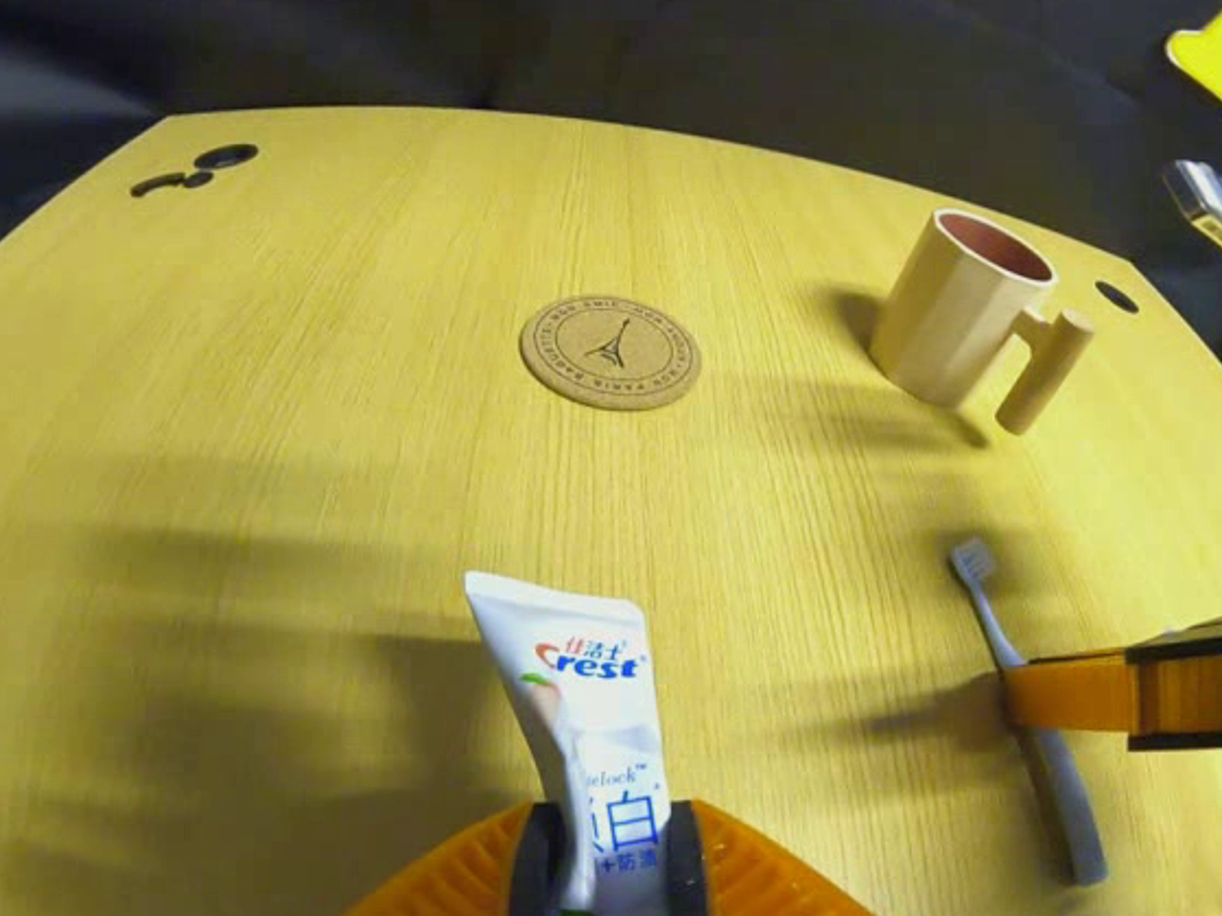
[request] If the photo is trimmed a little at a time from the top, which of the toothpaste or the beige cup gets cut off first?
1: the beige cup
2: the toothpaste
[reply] 1
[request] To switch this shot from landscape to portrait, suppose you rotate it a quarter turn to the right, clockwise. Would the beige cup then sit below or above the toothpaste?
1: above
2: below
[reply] 2
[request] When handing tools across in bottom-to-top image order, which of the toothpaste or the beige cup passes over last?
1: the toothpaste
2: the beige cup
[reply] 2
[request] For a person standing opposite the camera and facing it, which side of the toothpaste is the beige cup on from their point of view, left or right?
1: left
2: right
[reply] 1
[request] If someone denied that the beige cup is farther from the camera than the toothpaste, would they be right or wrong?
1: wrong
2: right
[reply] 1
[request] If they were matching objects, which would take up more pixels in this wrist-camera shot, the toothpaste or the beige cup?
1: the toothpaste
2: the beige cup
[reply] 1
